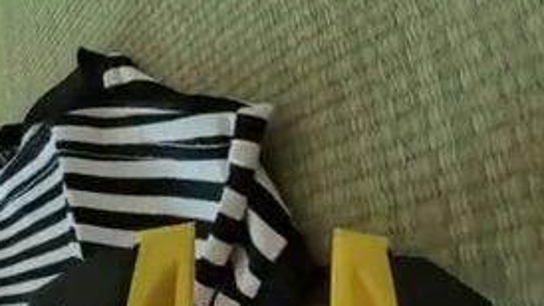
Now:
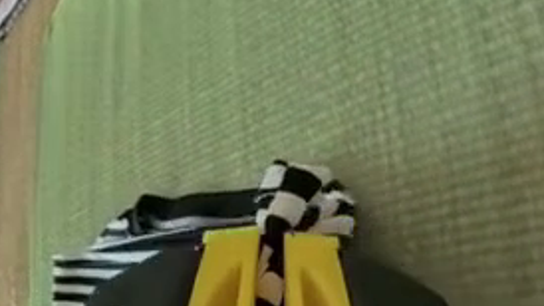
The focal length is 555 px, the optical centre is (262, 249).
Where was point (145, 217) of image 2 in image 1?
[10, 149]
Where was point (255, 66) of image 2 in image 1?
out of view
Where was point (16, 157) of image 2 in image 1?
out of view
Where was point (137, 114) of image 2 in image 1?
[5, 52]
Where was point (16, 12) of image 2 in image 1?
out of view
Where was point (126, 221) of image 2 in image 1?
out of view
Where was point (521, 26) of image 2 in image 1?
out of view
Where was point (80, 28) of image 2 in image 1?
out of view
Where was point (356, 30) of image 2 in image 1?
out of view
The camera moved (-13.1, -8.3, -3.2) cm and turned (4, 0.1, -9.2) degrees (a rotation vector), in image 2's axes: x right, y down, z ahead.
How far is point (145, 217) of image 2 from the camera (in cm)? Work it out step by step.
Same point in image 1: (10, 149)
Lens distortion: too large to triangulate
Depth ≈ 62.0 cm
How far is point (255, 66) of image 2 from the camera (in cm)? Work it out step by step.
Same point in image 1: out of view, so can't triangulate
Depth ≈ 52.6 cm
